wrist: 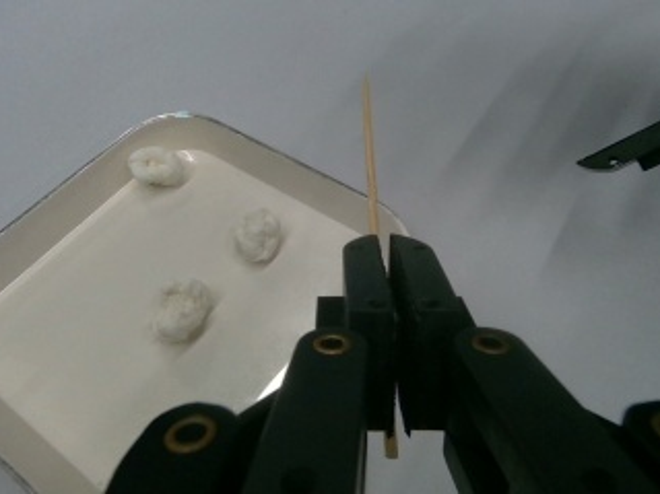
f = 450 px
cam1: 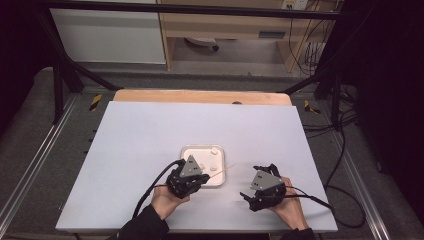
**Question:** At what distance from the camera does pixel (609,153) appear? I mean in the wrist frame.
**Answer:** around 165 millimetres

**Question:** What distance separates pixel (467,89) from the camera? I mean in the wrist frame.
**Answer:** around 257 millimetres

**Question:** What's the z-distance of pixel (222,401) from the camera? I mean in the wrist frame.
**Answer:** around 163 millimetres

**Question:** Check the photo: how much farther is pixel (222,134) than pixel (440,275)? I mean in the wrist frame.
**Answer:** around 132 millimetres

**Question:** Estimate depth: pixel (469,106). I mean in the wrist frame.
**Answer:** around 249 millimetres

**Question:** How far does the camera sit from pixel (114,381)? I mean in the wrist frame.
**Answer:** around 168 millimetres

